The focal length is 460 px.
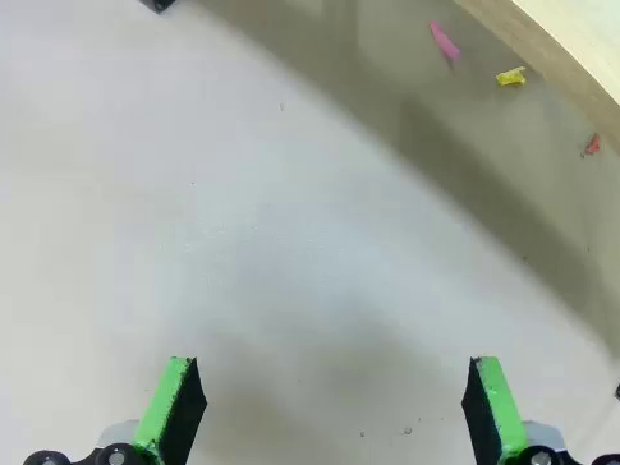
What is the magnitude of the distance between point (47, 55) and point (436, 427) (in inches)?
12.62

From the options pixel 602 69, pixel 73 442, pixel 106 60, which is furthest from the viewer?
pixel 106 60

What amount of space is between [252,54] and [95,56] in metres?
0.095

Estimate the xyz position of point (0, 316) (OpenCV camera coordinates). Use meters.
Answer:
(-0.179, 0.046, 0.223)

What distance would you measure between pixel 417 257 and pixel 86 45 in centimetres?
23.2

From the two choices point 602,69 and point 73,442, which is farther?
point 73,442

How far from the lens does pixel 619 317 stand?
0.837 ft

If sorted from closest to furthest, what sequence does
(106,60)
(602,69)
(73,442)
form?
(602,69) < (73,442) < (106,60)

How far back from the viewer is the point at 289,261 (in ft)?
0.790

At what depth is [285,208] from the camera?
243 millimetres

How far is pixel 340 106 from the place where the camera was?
0.252m

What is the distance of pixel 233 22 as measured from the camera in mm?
252

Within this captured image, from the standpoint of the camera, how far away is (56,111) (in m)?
0.238

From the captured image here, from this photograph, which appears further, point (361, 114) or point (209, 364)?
point (361, 114)

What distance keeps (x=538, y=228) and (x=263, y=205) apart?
16.2 centimetres

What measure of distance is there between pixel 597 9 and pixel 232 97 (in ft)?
0.635

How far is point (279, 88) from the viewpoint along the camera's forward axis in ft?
0.820

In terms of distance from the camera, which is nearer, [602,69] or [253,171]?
[602,69]

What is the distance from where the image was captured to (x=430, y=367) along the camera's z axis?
0.241m

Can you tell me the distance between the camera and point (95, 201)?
0.235 meters

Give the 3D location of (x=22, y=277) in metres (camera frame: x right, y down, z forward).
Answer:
(-0.163, 0.024, 0.227)

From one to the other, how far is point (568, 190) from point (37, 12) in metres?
0.360

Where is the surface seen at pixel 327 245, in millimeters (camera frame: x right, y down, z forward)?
(9, 7, 243)
